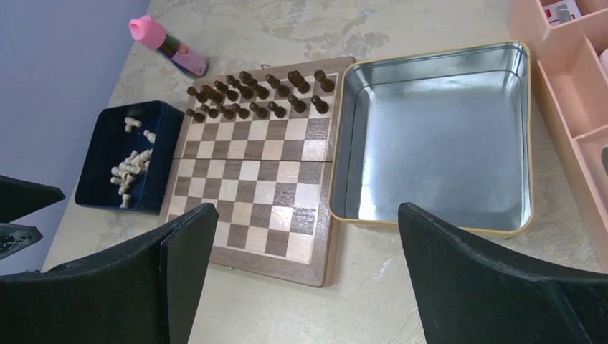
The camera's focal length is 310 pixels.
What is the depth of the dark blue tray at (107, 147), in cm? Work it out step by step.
Physical size ~ 20.1 cm
Edges: (116, 209), (142, 103)
Apparent size = sqrt((142 - 116)**2 + (209 - 103)**2) = 109 px
Distance = focal length * physical size / apparent size = 310 * 20.1 / 109 = 57.2 cm
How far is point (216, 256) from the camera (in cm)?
41.2
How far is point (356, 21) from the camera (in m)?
0.440
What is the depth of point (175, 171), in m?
0.489
